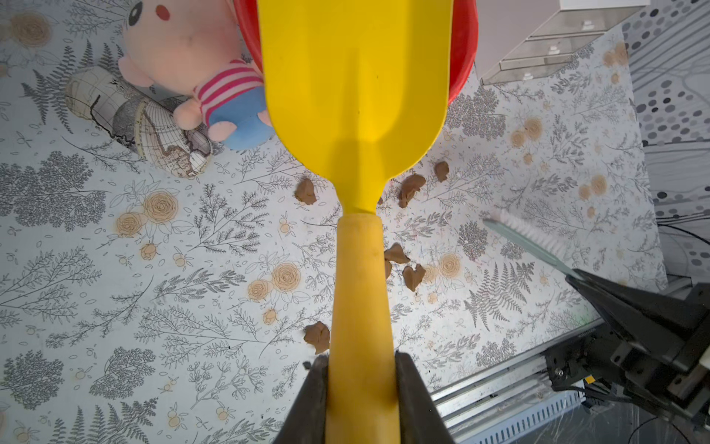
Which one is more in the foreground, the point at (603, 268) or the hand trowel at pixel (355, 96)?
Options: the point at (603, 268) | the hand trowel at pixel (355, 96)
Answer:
the hand trowel at pixel (355, 96)
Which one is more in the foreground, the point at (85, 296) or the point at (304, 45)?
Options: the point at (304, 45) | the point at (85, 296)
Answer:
the point at (304, 45)
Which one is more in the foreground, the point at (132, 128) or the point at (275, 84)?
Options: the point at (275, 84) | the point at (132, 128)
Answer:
the point at (275, 84)
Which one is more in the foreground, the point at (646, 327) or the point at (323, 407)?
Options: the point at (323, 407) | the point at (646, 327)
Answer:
the point at (323, 407)
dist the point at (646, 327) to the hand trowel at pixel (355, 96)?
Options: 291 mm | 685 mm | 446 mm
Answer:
291 mm
